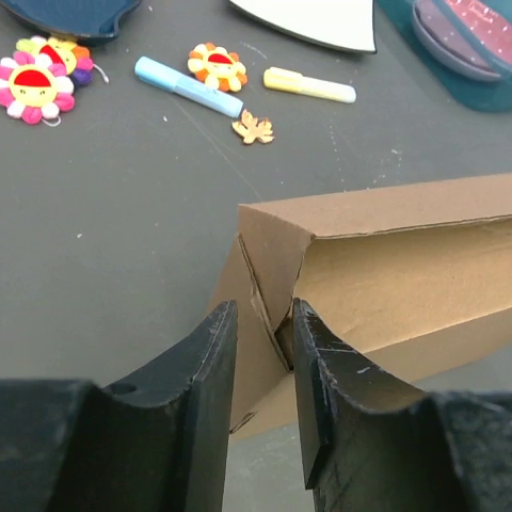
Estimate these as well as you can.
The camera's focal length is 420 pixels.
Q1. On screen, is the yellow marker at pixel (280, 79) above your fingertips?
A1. Yes.

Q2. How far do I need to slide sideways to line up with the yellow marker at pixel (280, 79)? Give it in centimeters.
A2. From here, 1.8 cm right.

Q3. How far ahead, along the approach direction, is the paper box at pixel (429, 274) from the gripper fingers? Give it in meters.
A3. Approx. 0.037 m.

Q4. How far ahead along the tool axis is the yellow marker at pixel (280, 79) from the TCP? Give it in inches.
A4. 15.5 in or so.

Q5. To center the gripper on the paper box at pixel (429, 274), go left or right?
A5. right

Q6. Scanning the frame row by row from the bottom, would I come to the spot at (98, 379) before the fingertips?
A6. Yes.

